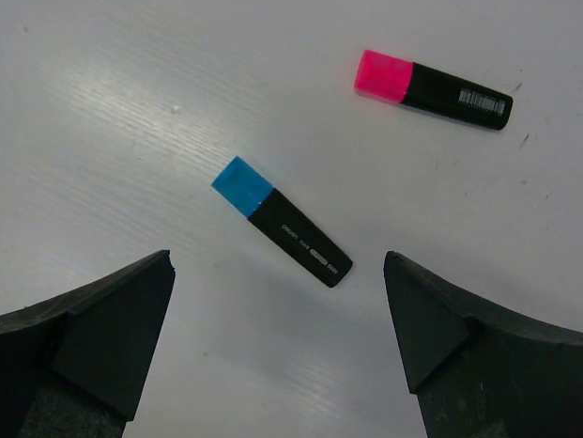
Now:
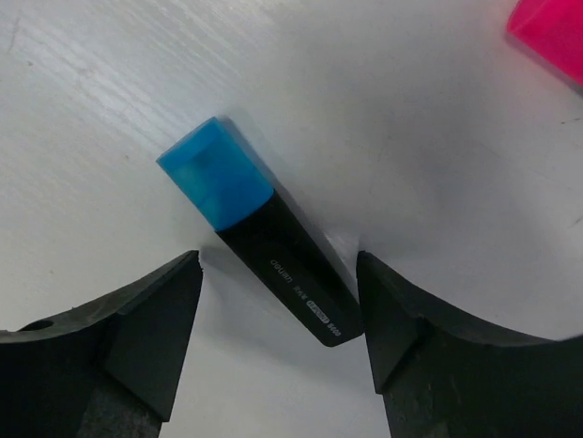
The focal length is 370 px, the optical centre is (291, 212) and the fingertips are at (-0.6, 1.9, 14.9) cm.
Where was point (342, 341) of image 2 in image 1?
[339, 279]
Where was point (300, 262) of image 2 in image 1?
[299, 224]
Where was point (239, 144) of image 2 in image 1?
[251, 166]
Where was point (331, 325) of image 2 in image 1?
[330, 265]
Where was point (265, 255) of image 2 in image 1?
[277, 223]
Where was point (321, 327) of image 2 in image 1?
[323, 269]
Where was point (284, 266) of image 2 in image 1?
[291, 227]
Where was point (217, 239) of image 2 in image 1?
[248, 226]
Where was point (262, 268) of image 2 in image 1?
[277, 234]
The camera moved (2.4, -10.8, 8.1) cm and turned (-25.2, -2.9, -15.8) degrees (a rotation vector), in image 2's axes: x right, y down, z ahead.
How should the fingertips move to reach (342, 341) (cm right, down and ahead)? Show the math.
Same point in image 1: (339, 279)
Lens distortion: small
With the camera's turn undone = (339, 279) rotated by (25.2, 2.9, 15.8) degrees = (361, 129)
Disparity in y = 129 - 341 = -212 px
Pixels from centre = 129 - 212 = -83 px
Depth = (focal length * move down - pixels from centre * move ahead) / disparity = (370 * (-10.8) - (-83) * 8.1) / (-212) = (-3996 - (-672.3)) / (-212) = -3323.7 / (-212) = 15.7 cm
Right of the camera = (x - centre x) * depth / focal length = (342 - 291) * 15.7 / 370 = 2.2 cm
Down from the camera = (y - centre y) * depth / focal length = (341 - 212) * 15.7 / 370 = 5.5 cm
From the fingertips = (right, down, depth) - fingertips = (2.2, 5.5, 15.7) - (-0.6, 1.9, 14.9) = (2.8, 3.6, 0.8) cm
Is that point where the fingertips would close? no
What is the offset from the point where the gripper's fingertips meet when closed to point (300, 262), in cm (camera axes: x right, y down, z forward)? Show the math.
Same point in image 1: (299, 224)
Lens distortion: small
With the camera's turn undone = (299, 224) rotated by (25.2, 2.9, 15.8) degrees = (339, 59)
Disparity in y = 59 - 262 = -203 px
Pixels from centre = 59 - 212 = -153 px
Depth = (focal length * move down - pixels from centre * move ahead) / disparity = (370 * (-10.8) - (-153) * 8.1) / (-203) = (-3996 - (-1239.3)) / (-203) = -2756.7 / (-203) = 13.6 cm
Right of the camera = (x - centre x) * depth / focal length = (300 - 291) * 13.6 / 370 = 0.3 cm
Down from the camera = (y - centre y) * depth / focal length = (262 - 212) * 13.6 / 370 = 1.8 cm
From the fingertips = (right, down, depth) - fingertips = (0.3, 1.8, 13.6) - (-0.6, 1.9, 14.9) = (0.9, -0.1, -1.3) cm
Is that point where the fingertips would close? maybe
